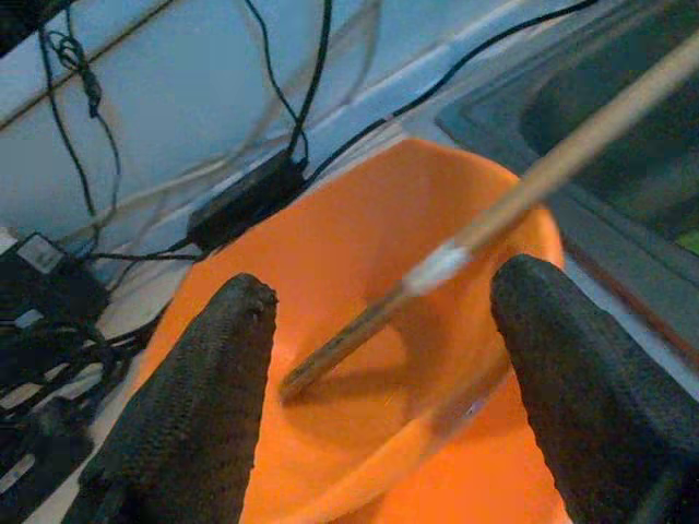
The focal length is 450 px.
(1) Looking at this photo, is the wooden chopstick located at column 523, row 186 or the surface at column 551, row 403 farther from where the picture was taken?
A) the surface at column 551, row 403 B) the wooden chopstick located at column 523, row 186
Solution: B
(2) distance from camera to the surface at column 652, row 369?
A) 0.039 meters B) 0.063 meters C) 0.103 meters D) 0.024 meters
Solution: B
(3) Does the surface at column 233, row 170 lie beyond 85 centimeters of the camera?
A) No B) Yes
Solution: A
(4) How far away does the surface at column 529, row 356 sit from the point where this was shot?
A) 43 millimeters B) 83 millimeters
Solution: B
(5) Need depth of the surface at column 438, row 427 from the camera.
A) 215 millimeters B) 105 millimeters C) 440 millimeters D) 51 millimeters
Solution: B
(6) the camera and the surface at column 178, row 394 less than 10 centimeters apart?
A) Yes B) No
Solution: A
